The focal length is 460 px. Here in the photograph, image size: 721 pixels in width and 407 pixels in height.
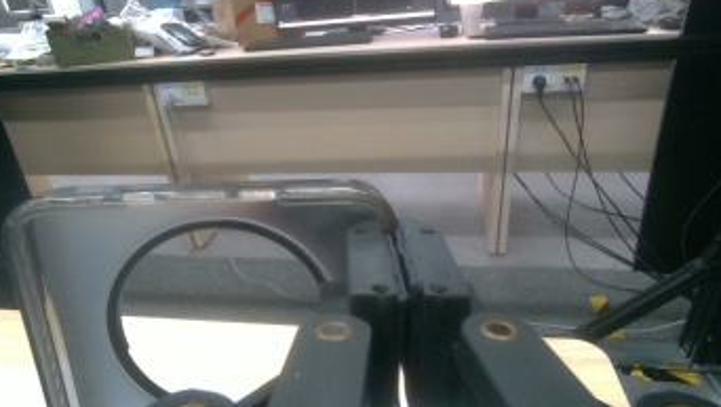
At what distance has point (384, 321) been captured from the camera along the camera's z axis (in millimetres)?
80

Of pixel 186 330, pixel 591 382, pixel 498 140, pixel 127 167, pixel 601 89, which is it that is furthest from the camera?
pixel 127 167

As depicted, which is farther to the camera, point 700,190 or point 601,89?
point 601,89

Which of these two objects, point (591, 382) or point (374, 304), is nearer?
point (374, 304)

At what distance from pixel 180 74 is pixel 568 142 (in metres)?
1.159

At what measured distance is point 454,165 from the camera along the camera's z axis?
1610mm

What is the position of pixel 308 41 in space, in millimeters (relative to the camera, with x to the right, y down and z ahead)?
(-186, -579, 1657)

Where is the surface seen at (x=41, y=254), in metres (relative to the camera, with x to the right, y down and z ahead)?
(-0.093, 0.015, 0.129)

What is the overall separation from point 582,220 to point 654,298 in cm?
74.7

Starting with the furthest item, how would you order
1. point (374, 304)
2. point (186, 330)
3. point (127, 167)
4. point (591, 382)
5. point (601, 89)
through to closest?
point (127, 167)
point (601, 89)
point (186, 330)
point (591, 382)
point (374, 304)

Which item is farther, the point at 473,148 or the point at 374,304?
the point at 473,148

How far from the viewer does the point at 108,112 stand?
1639 millimetres

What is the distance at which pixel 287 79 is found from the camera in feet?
4.991

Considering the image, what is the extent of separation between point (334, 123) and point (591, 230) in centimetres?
106.9

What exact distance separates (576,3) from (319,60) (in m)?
1.115

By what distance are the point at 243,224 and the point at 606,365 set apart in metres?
0.372

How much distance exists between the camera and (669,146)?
3.790 ft

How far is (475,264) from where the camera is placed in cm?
166.8

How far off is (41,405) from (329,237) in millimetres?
379

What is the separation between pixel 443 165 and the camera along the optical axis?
161.6 cm

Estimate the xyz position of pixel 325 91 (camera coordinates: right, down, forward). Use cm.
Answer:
(-11.7, -36.9, 153.4)

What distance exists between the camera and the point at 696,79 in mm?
1058

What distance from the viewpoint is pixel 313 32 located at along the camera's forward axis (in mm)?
1747
